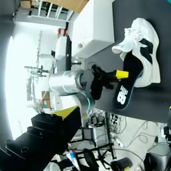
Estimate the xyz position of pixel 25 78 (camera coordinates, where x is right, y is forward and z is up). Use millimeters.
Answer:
(-901, 1685, 67)

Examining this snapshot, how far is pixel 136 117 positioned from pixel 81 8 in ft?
12.525

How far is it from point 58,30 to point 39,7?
4.524 feet

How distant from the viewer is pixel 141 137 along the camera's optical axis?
1443 millimetres

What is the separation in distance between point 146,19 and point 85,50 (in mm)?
450

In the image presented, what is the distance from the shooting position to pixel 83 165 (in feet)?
6.988

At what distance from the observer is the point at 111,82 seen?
0.455 metres

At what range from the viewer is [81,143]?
8.099 ft

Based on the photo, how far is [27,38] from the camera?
14.402ft

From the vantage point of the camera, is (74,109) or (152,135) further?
(152,135)

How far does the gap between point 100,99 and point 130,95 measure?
48.5cm

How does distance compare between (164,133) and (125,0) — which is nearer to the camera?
(125,0)

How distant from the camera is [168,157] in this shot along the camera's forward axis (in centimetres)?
79.0

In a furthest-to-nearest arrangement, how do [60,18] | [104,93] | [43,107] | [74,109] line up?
[60,18] → [43,107] → [104,93] → [74,109]

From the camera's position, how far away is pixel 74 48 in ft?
3.069

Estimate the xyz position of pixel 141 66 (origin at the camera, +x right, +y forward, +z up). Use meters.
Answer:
(0.185, 0.379, 0.062)

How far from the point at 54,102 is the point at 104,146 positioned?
232.3 centimetres

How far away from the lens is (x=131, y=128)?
1.628 metres

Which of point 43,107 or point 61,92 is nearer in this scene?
point 61,92

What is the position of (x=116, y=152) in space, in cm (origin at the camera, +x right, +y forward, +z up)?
(47.0, 201.9, -126.0)

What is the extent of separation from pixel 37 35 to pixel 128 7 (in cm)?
483.1

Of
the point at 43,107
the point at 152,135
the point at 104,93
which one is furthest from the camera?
the point at 43,107

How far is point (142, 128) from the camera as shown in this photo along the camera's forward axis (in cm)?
142.7
